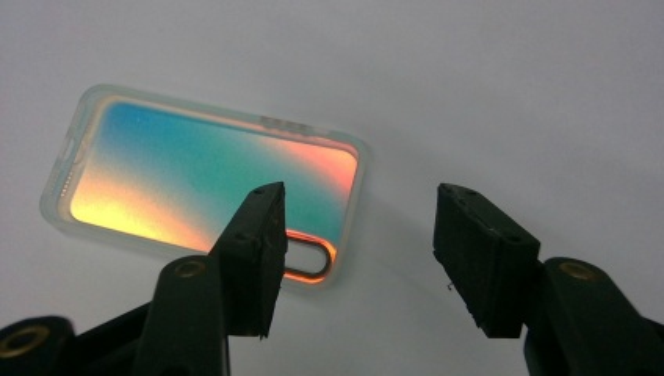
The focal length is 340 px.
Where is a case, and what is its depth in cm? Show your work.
Position in the image: (165, 159)
Endpoints: (60, 154), (351, 214)
Span in pixels = sqrt((351 - 60)^2 + (214 - 154)^2) = 297 px
Real span ≈ 15.3 cm
Distance = focal length * real span / span in pixels = 340 * 15.3 / 297 = 17.5 cm
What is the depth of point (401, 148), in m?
0.169
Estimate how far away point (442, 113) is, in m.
0.172
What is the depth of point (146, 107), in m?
0.178
